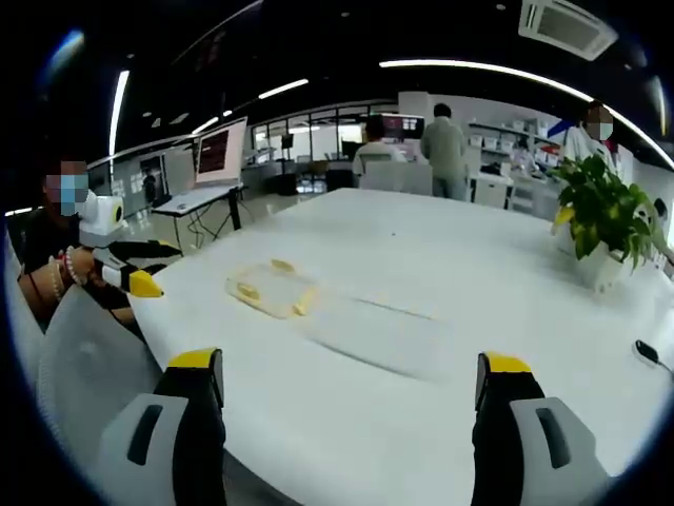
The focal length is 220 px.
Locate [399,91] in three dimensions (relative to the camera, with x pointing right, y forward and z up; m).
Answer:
(1.399, 4.548, 4.315)

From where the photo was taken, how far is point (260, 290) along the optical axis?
392 mm

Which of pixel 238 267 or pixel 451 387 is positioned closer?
pixel 451 387

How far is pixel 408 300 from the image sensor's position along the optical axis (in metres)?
0.36

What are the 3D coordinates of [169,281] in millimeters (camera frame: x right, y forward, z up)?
(-436, 420, -63)

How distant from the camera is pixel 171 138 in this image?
13.376 ft

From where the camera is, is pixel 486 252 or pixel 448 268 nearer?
pixel 448 268

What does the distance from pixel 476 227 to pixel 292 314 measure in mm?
662

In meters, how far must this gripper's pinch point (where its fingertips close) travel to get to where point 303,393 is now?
0.14

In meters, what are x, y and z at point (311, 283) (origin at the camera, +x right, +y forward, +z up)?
(-0.066, 0.416, -0.050)

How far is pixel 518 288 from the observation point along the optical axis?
0.36 meters

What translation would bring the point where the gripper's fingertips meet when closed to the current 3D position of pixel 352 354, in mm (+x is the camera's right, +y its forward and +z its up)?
(-3, 139, -71)

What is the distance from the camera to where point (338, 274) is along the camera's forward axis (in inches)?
17.31

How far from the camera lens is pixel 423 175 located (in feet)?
4.52

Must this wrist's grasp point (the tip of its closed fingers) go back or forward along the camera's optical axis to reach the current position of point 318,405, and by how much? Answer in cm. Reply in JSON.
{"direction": "forward", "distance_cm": 7.4}

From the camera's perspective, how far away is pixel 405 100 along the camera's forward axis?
4771 mm

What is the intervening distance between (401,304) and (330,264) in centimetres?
18.8

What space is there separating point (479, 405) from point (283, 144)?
5.78 metres

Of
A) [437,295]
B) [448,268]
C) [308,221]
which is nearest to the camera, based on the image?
[437,295]

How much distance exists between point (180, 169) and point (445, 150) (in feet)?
19.12

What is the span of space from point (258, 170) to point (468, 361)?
5.48 meters

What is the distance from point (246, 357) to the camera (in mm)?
257

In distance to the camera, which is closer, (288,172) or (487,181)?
(487,181)

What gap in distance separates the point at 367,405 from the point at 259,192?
17.529 feet

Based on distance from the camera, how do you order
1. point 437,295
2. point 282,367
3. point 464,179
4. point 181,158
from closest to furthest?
1. point 282,367
2. point 437,295
3. point 464,179
4. point 181,158

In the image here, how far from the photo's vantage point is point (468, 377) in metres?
0.21

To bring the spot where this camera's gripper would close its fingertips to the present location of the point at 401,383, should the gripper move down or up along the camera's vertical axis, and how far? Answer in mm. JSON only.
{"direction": "down", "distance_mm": 91}
